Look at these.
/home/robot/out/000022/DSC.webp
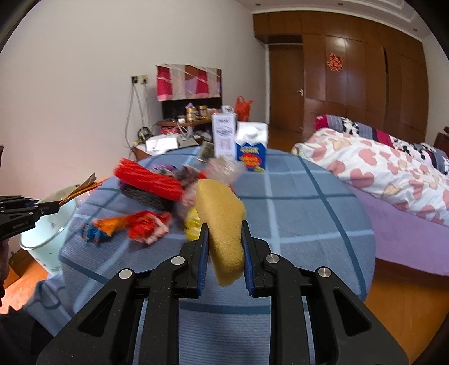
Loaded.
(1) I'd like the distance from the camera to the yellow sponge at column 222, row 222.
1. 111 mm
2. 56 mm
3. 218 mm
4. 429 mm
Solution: 1
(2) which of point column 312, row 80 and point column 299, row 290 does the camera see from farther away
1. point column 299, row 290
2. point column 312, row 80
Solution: 2
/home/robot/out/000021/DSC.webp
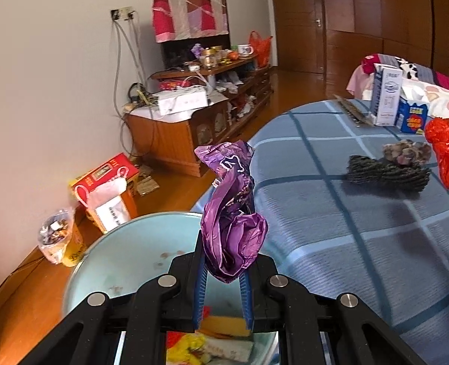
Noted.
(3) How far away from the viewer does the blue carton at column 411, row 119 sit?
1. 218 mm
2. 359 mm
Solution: 2
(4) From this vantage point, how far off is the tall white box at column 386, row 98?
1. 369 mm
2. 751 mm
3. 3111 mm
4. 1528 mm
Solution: 1
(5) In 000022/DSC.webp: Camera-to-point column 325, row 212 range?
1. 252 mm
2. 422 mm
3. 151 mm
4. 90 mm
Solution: 1
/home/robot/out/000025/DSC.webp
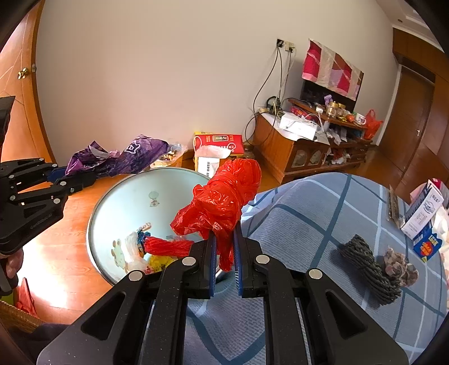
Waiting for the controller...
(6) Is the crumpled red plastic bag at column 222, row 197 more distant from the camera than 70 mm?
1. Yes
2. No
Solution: 1
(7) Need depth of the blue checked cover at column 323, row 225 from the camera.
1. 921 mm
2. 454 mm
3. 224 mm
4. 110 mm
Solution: 3
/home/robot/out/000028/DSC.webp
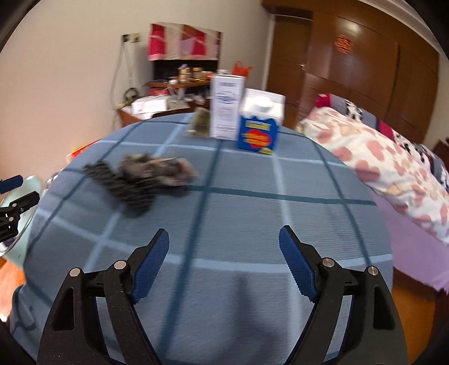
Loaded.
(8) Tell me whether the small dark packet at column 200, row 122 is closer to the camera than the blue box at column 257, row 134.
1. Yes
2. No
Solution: 2
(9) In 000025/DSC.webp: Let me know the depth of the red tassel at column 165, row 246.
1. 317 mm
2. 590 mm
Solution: 1
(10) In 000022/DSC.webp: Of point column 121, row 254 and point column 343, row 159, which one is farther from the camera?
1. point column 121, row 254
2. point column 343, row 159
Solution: 2
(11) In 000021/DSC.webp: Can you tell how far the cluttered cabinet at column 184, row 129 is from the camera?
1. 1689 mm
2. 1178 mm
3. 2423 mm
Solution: 2
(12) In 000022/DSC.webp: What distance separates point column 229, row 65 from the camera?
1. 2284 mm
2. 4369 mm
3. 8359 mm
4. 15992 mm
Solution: 1
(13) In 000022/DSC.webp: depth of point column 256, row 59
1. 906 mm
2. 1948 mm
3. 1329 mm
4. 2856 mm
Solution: 4
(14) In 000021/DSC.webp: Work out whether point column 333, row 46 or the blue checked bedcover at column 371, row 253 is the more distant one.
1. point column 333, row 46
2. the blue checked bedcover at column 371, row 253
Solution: 1
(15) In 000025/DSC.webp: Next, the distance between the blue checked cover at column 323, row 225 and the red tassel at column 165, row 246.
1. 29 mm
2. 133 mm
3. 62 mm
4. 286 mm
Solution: 4
